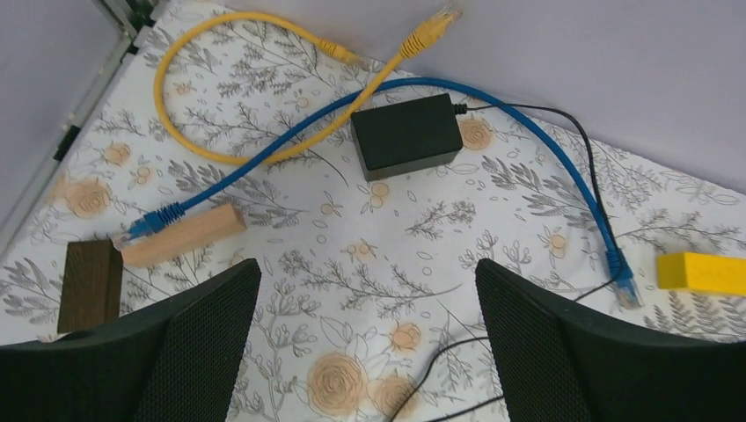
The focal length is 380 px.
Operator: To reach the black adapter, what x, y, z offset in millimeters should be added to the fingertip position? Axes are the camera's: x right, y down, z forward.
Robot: 25, -74, 115
